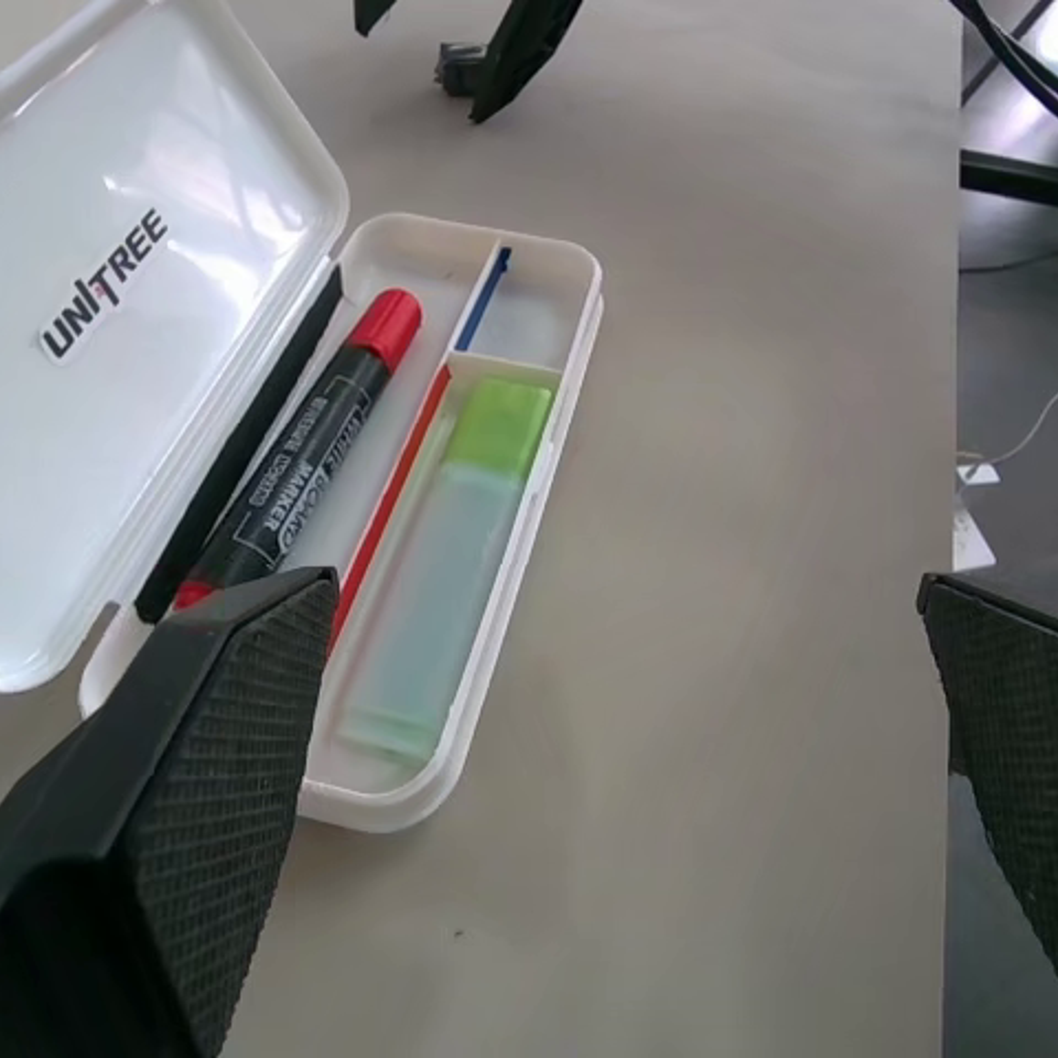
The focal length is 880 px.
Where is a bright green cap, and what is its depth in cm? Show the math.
Location: (497, 435)
Edge pixels: (461, 413), (538, 439)
Size in the image = √((538 - 461)² + (439 - 413)²) = 81 px
Physical size ≈ 2.5 cm
Depth = focal length · physical size / size in the image = 880 · 2.5 / 81 = 27.2 cm
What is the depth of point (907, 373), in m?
0.284
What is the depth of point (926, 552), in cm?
24.7
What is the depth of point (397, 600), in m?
0.225
